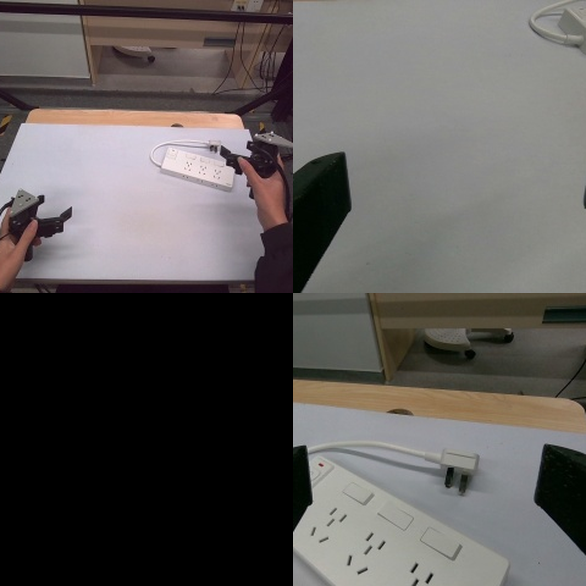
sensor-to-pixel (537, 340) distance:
75.7 in
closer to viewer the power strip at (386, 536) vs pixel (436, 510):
The power strip at (386, 536)
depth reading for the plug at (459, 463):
10.1 in
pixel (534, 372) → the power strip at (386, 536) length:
62.5 in
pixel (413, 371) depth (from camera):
66.3 in
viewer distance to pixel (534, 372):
63.5 in
